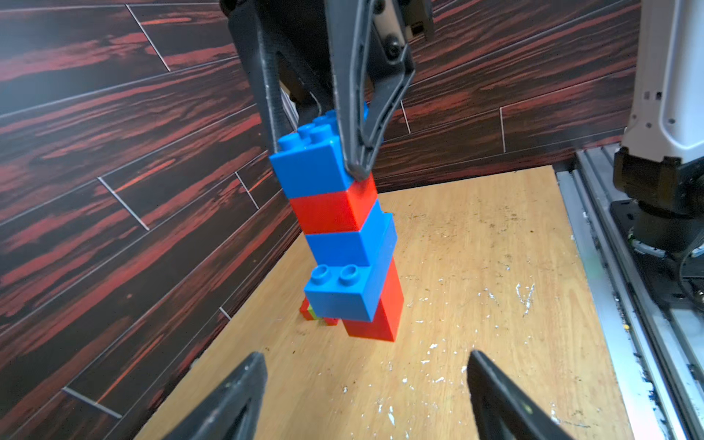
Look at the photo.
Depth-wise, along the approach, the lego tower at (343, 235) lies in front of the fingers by 3.5 centimeters.
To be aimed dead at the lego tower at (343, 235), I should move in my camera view up.
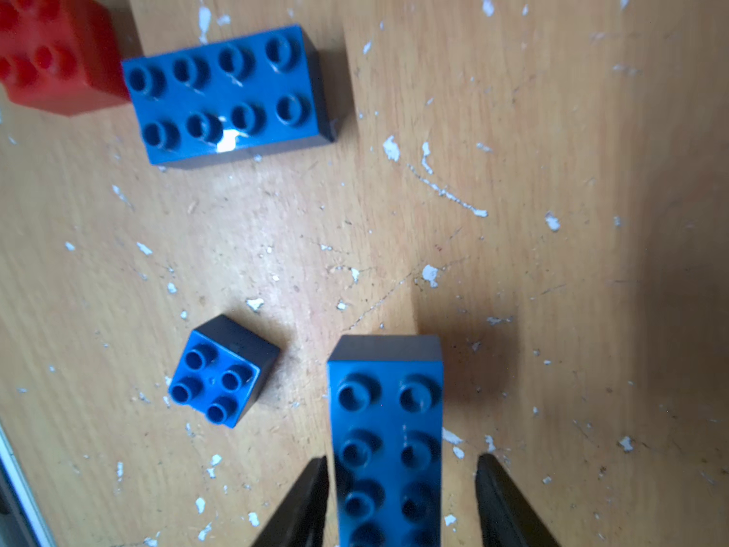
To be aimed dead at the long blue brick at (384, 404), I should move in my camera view up.
